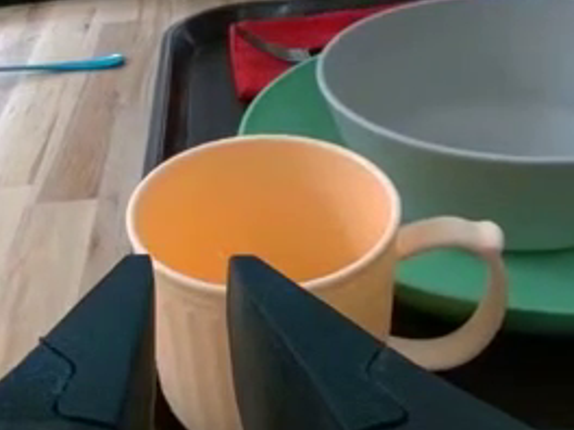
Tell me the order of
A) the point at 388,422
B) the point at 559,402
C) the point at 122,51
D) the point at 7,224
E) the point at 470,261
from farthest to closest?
the point at 122,51 > the point at 7,224 > the point at 470,261 > the point at 559,402 > the point at 388,422

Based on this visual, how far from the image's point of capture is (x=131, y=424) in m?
0.068

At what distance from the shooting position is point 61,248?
1.172ft

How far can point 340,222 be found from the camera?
251mm

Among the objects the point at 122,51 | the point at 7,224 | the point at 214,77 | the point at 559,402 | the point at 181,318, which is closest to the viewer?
the point at 181,318

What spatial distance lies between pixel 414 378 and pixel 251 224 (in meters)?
0.194

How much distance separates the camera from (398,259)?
0.766ft

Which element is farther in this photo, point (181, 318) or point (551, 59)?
point (551, 59)

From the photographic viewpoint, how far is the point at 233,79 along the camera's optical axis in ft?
1.649

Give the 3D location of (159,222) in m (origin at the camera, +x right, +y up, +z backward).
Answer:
(-0.044, -0.003, -0.238)

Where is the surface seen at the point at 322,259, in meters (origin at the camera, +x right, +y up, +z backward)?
(0.011, -0.016, -0.262)

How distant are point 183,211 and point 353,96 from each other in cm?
15.2

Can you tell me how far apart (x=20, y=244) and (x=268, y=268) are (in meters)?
0.294

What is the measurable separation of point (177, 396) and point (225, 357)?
35 millimetres

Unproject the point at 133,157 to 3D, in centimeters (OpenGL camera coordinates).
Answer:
(-9.6, 3.6, -42.9)

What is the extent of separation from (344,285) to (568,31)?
0.827 ft

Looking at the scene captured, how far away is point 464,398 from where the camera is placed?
0.070 meters

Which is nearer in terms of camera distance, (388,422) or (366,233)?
(388,422)

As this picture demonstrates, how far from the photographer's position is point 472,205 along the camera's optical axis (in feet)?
0.976

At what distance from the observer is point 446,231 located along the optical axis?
23.3cm

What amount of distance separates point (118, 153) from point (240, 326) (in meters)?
0.358

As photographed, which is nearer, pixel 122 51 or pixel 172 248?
pixel 172 248

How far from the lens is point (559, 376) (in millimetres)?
283
